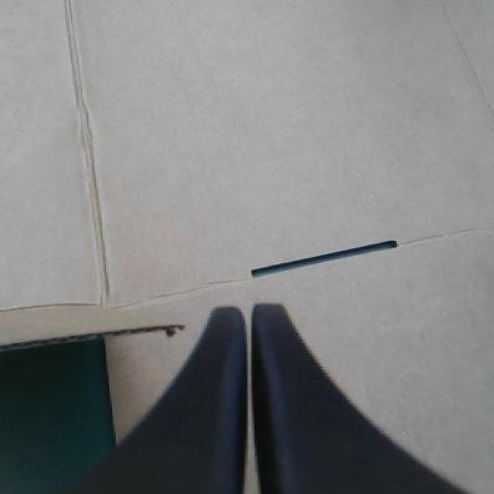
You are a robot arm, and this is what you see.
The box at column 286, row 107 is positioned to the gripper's right.
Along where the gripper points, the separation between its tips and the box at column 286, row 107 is 0.167 m.
